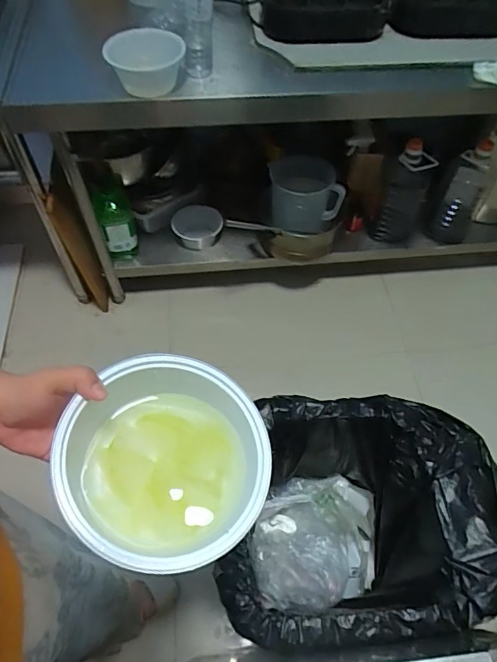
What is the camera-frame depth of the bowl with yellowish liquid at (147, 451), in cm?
42.3
